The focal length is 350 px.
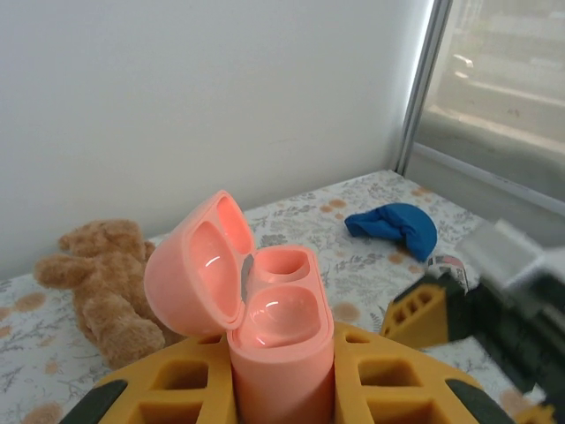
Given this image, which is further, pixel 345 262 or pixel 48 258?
pixel 345 262

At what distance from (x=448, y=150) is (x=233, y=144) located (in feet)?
1.983

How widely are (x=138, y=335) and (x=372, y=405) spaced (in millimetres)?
371

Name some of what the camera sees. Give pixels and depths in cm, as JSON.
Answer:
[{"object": "charging case", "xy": [274, 301], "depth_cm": 8.0}]

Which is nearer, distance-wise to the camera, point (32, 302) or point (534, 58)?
point (32, 302)

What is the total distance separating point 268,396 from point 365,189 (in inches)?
33.89

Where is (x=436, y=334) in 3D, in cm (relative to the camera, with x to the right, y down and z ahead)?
(12.1, 9.3, 26.4)

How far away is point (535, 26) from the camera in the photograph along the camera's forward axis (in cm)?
71.0

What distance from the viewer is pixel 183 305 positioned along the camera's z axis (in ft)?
0.206

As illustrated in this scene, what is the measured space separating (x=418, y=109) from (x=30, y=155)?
86.9 cm

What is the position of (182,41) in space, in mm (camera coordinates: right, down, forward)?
(-159, -282, 568)

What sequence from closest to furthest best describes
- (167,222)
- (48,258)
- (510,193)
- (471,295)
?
(471,295)
(48,258)
(167,222)
(510,193)

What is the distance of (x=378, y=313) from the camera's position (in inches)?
21.39

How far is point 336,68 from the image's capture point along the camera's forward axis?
771 mm

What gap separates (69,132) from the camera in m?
0.541

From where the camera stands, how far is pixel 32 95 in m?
0.494

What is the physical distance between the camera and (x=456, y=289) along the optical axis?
24.6cm

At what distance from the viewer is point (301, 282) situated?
8.5 centimetres
